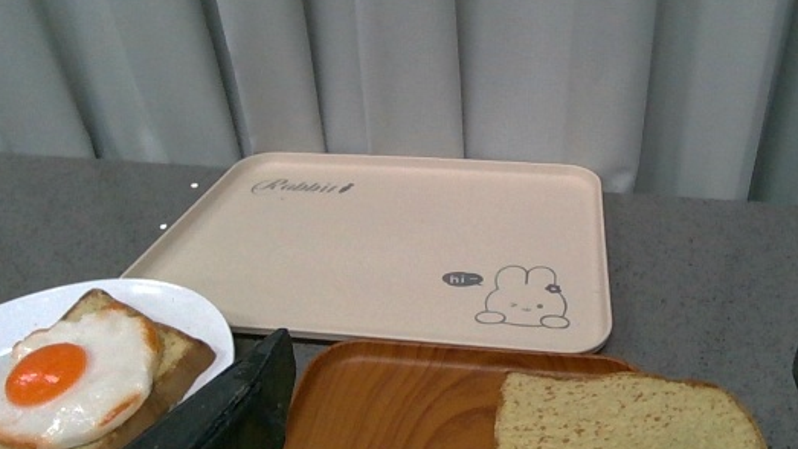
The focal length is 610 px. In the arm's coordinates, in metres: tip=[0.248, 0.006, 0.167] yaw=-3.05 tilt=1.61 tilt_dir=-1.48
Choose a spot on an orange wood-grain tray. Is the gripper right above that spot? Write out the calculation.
Orange wood-grain tray: pixel (388, 436)
Spot straight below the gripper: below the picture
Gap right in the picture ≈ -0.072 m
Gap up in the picture ≈ 0.177 m
Picture right, in the arm's axes = (cos(yaw), sin(yaw)) = (cos(-3.05), sin(-3.05)) = (-0.996, -0.091)
Picture up, in the arm's axes = (-sin(yaw), cos(yaw)) = (0.091, -0.996)
Move = gap right × picture right + gap up × picture up = -0.072 × (-0.996, -0.091) + 0.177 × (0.091, -0.996) = (0.088, -0.170) m
Goal = tip + move = (0.248, 0.006) + (0.088, -0.170) = (0.336, -0.164) m
Distance to move = √(0.088² + (-0.170)²) = 0.191 m
Lined up (within 0.02 m)? 0.191 ≥ 0.02, so no
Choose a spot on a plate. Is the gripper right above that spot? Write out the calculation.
Plate: pixel (174, 306)
Spot straight below the gripper: below the picture
Gap right in the picture ≈ -0.226 m
Gap up in the picture ≈ 0.257 m
Picture right, in the arm's axes = (cos(yaw), sin(yaw)) = (cos(-3.05), sin(-3.05)) = (-0.996, -0.091)
Picture up, in the arm's axes = (-sin(yaw), cos(yaw)) = (0.091, -0.996)
Move = gap right × picture right + gap up × picture up = -0.226 × (-0.996, -0.091) + 0.257 × (0.091, -0.996) = (0.248, -0.235) m
Goal = tip + move = (0.248, 0.006) + (0.248, -0.235) = (0.496, -0.229) m
Distance to move = √(0.248² + (-0.235)²) = 0.342 m
Lined up (within 0.02 m)? 0.342 ≥ 0.02, so no
